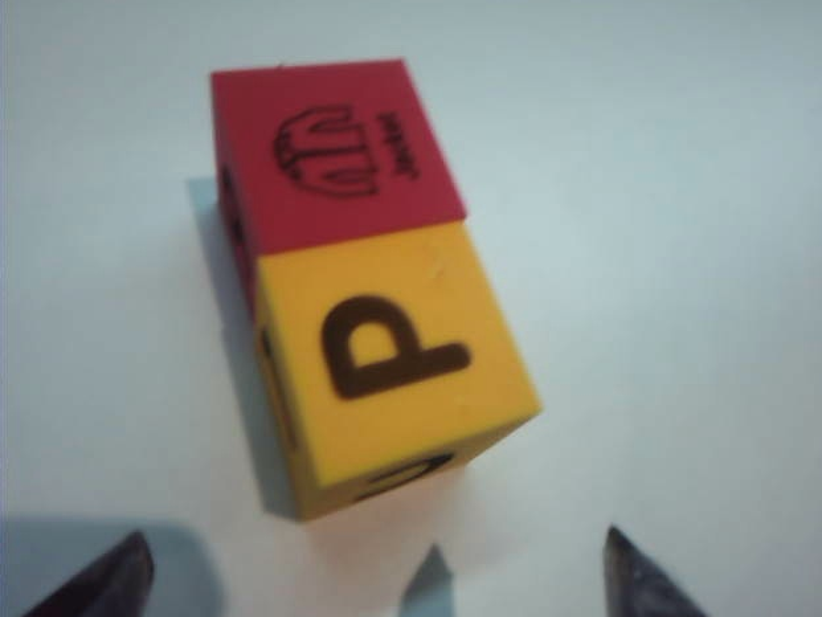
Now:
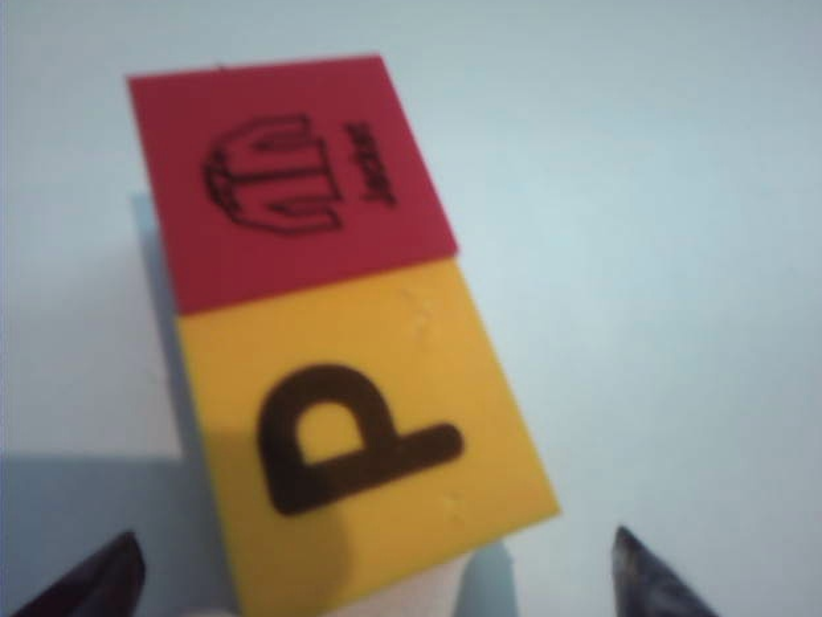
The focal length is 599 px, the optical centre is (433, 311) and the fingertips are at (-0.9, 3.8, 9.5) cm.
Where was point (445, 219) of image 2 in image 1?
[456, 190]
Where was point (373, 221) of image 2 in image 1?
[401, 190]
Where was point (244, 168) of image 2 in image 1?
[304, 146]
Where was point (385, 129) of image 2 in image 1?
[409, 118]
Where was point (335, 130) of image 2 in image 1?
[371, 118]
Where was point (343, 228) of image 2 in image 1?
[379, 194]
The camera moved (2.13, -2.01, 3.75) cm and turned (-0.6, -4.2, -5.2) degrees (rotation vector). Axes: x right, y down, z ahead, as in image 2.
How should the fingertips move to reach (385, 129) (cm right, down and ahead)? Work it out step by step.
In image 1: (409, 118)
Lens distortion: small
Corrected for the turn = (409, 118) rotated by (0.6, 4.2, 5.2) degrees = (471, 112)
Shift in x = 471 − 385 = 86 px
Pixels from centre = 471 − 433 = 38 px
Depth = (focal length × move right − pixels from centre × move ahead) / shift = (599 × 2.13 − 38 × 3.75) / 86 = (1275.87 − 142.5) / 86 = 1133.37 / 86 = 13.2 cm
Right of the camera = (x − centre x) × depth / focal length = (385 − 433) × 13.2 / 599 = -1.1 cm
Down from the camera = (y − centre y) × depth / focal length = (129 − 311) × 13.2 / 599 = -4.0 cm
Offset = (right, down, depth) − fingertips = (-1.1, -4.0, 13.2) − (-0.9, 3.8, 9.5) = (-0.2, -7.8, 3.7) cm
Between the fingers? no
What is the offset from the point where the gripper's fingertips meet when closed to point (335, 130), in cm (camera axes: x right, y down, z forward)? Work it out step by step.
In image 1: (371, 118)
Lens distortion: small
Corrected for the turn = (371, 118) rotated by (0.6, 4.2, 5.2) degrees = (433, 109)
Shift in x = 433 − 335 = 98 px
Pixels from centre = 433 − 433 = 0 px
Depth = (focal length × move right − pixels from centre × move ahead) / shift = (599 × 2.13 − 0 × 3.75) / 98 = (1275.87 − 0) / 98 = 1275.87 / 98 = 13.0 cm
Right of the camera = (x − centre x) × depth / focal length = (335 − 433) × 13.0 / 599 = -2.1 cm
Down from the camera = (y − centre y) × depth / focal length = (130 − 311) × 13.0 / 599 = -3.9 cm
Offset = (right, down, depth) − fingertips = (-2.1, -3.9, 13.0) − (-0.9, 3.8, 9.5) = (-1.2, -7.7, 3.5) cm
Between the fingers? no
